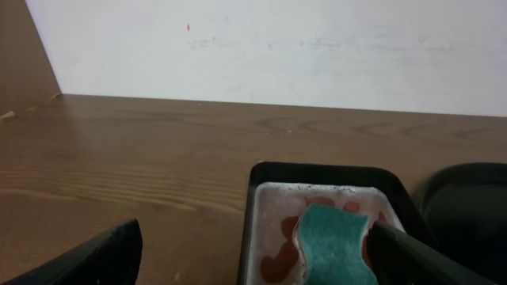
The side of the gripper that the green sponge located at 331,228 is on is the right.
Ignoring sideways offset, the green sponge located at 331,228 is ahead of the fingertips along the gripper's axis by 12.4 centimetres.
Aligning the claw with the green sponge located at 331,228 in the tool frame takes 7.7 centimetres to the right and 11.9 centimetres down.
